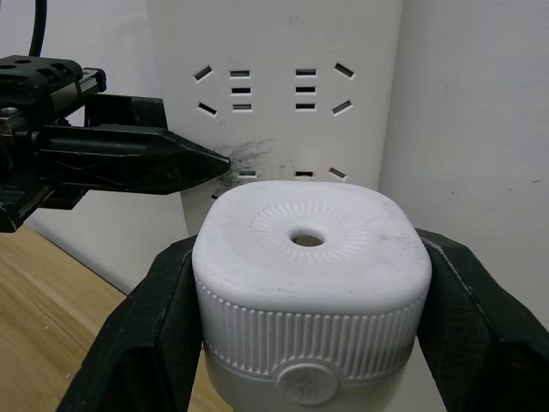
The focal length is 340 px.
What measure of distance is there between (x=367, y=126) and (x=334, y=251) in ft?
0.25

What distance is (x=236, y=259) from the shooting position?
0.233 ft

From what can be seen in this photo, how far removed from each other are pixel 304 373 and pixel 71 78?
0.16m

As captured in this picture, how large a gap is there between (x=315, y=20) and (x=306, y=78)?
2.0 centimetres

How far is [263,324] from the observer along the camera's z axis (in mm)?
66

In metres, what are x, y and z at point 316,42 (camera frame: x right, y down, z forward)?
(0.015, -0.060, 0.119)

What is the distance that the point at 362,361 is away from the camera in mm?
69

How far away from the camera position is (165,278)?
2.79 inches

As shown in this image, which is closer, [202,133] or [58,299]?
[202,133]

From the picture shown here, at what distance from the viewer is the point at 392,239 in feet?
0.26

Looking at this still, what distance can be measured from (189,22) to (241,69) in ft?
0.08

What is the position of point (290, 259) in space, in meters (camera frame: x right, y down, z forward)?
(0.003, 0.011, 0.073)

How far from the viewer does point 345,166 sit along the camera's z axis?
0.14 metres

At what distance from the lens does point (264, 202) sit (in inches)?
3.86

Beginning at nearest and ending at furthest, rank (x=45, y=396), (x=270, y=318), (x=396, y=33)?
1. (x=270, y=318)
2. (x=396, y=33)
3. (x=45, y=396)

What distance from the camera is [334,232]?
0.276ft

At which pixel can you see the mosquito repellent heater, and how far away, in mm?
[310, 258], 73 mm
